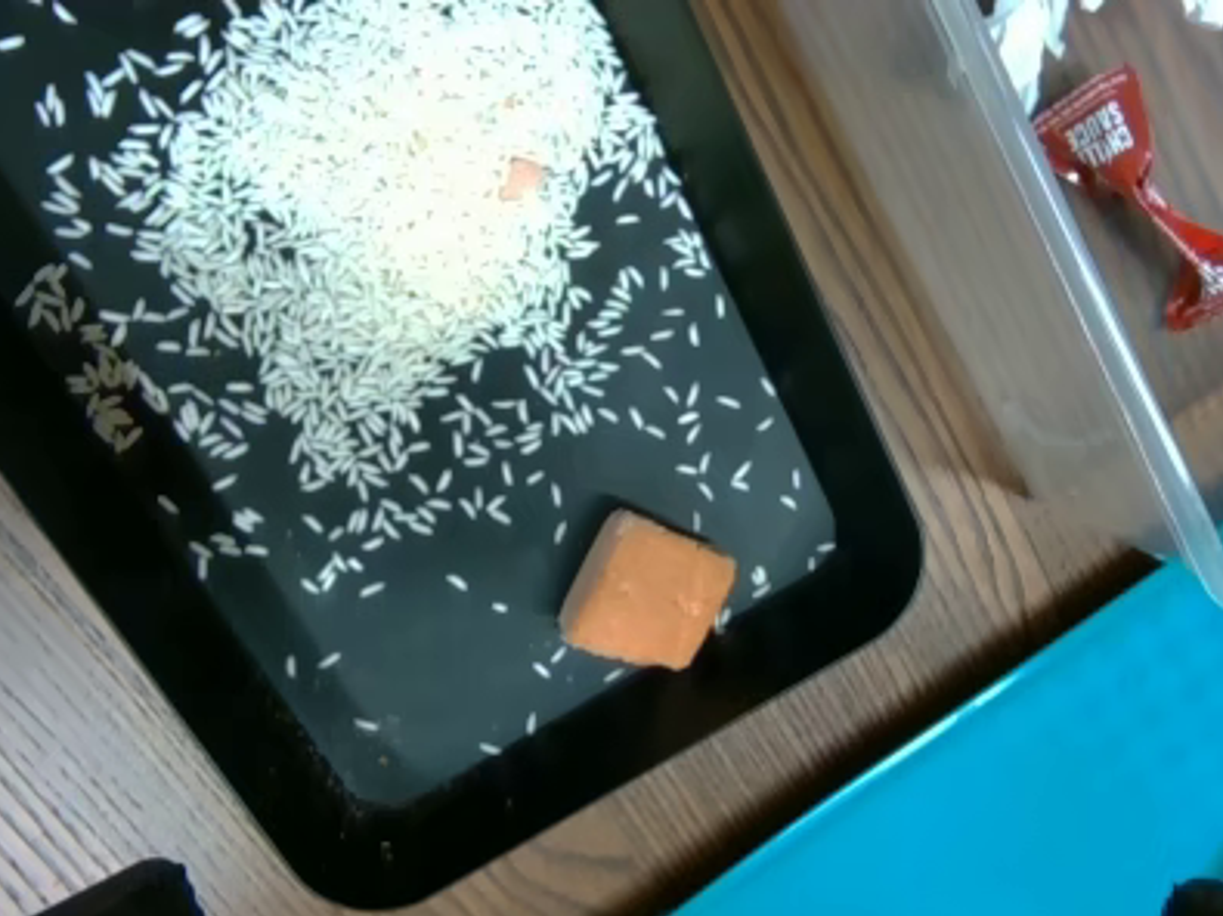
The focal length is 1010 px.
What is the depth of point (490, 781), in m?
0.29
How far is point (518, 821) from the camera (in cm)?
27.3
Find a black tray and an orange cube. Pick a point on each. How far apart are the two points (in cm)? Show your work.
Black tray: at (407, 756), depth ~ 29.3 cm
Orange cube: at (654, 583), depth ~ 27.3 cm
Offset across the image ~ 8.9 cm
Depth offset = 29.3 - 27.3 = 2.0 cm
Distance = sqrt(offset across the image**2 + depth offset**2) = sqrt(8.9**2 + 2.0**2) = 9.1 cm
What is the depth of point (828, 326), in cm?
25.5
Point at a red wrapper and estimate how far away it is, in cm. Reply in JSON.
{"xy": [1094, 128], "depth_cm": 27.8}
